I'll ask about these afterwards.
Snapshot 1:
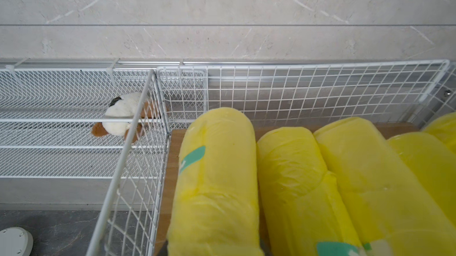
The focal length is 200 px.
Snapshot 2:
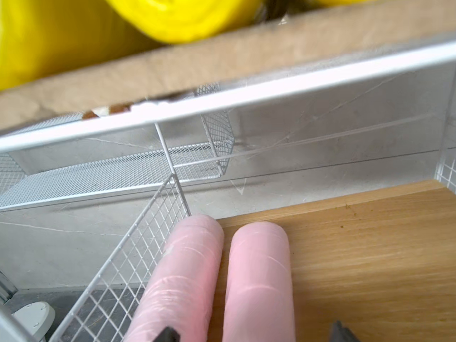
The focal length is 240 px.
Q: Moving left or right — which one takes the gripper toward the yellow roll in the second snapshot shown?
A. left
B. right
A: A
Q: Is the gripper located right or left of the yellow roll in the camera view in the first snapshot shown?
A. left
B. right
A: A
